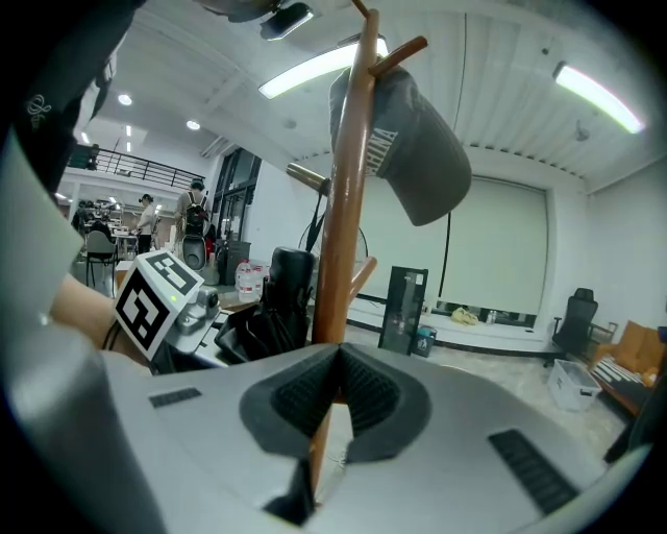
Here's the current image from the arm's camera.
Query: Camera distance of pixel (378, 187)? Roughly is fine.
Result: 2.5 m
Query: the depth at pixel (289, 224)? Roughly is fine.
Result: 3.1 m
Query: Please give distance of the grey cap at pixel (412, 146) from pixel (289, 224). Roughly is fine.
Result: 3.2 m
Query: Now determine: pixel (249, 139) or the grey cap at pixel (412, 146), which is farther from the camera?
Result: Pixel (249, 139)
Query: So how far away from us is pixel (405, 270) in this picture? Roughly is fine.
Result: 1.6 m
Query: From where this photo was taken, how far away is pixel (462, 214)? Roughly is fine.
Result: 1.9 m
Query: how far is pixel (405, 270) from pixel (378, 187) in real life
Roughly is fine.
Result: 1.6 m
